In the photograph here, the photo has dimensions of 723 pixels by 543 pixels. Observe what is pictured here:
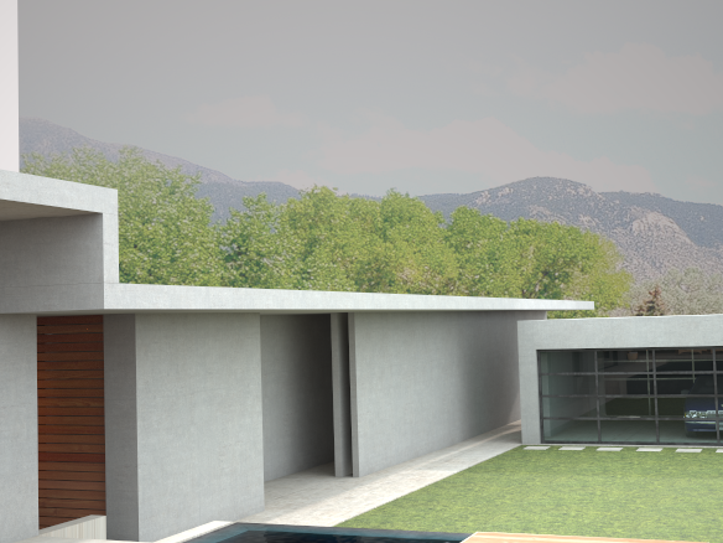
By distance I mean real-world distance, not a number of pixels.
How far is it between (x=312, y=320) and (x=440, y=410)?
4233 millimetres

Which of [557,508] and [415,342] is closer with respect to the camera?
[557,508]

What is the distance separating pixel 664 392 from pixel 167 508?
1335 centimetres

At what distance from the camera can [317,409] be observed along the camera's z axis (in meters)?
21.8

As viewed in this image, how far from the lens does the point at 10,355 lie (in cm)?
1137

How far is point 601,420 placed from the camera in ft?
79.8

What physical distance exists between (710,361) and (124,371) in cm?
1438

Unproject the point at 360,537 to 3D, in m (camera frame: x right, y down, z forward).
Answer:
(-0.01, 2.68, 11.10)

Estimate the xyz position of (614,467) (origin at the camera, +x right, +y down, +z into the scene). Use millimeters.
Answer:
(4693, 3639, 20420)

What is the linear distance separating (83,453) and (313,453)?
742 centimetres

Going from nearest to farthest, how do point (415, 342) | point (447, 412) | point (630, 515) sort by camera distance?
point (630, 515) < point (415, 342) < point (447, 412)

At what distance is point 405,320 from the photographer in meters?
22.5

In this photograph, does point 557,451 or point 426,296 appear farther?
point 557,451

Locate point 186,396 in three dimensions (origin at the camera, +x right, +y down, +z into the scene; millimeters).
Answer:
(-2323, 1650, 14520)

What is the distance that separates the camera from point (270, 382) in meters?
20.0

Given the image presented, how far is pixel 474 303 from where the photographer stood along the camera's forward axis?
21905mm

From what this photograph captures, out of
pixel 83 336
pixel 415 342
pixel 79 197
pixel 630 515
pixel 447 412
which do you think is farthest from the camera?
pixel 447 412

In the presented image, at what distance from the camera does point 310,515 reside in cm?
1593

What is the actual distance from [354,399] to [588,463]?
4.89 m

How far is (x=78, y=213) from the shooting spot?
1047cm

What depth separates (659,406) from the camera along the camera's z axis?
2386 centimetres

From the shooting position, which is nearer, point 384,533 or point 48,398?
point 384,533

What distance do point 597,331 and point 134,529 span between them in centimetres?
1359
